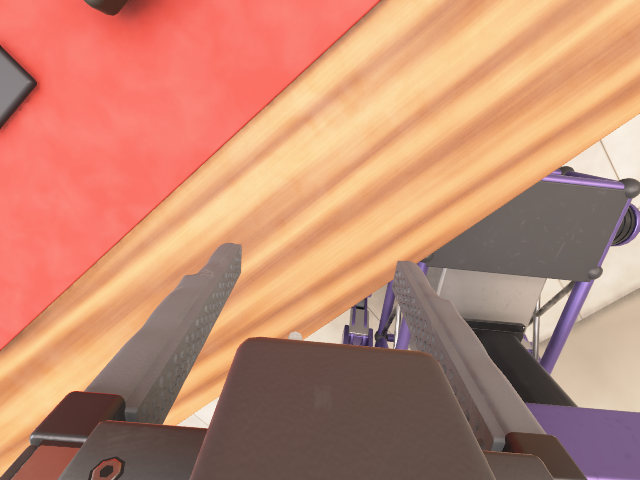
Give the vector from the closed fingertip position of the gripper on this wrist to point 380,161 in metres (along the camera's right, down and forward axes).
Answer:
(0.064, -0.097, 0.167)

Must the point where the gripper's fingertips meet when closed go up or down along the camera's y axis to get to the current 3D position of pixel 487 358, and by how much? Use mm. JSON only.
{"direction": "down", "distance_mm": 23}

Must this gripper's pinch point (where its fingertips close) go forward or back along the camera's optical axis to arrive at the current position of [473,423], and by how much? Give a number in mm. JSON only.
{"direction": "back", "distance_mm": 87}

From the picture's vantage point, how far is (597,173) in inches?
42.16

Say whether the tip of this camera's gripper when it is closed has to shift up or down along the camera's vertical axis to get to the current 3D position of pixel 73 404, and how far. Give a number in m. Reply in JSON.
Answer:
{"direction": "down", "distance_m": 0.020}

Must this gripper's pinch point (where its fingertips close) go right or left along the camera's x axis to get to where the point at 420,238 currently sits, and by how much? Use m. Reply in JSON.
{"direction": "right", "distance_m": 0.116}

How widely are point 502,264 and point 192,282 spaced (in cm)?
56.8

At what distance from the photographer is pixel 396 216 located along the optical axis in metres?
0.356

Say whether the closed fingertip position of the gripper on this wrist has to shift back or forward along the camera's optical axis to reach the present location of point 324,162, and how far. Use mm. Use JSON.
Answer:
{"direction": "forward", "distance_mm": 167}

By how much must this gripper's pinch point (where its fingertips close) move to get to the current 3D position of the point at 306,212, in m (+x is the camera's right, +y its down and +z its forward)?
(-0.014, -0.045, 0.187)

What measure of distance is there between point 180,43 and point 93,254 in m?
0.249

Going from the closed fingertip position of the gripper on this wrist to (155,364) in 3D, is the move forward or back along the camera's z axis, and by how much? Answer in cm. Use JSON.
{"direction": "back", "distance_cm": 8.5}

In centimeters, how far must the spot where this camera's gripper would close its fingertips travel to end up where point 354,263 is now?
21.3

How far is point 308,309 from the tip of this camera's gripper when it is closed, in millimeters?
243

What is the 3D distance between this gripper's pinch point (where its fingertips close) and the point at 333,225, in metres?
0.195

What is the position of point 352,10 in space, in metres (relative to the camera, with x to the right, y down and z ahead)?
(0.029, -0.203, 0.281)

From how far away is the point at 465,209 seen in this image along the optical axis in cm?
35.3

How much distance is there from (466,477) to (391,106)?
32.9 centimetres

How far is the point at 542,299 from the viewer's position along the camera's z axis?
1.245 m

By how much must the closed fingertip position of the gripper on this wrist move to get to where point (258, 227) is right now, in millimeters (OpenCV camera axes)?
(-69, -28, 193)
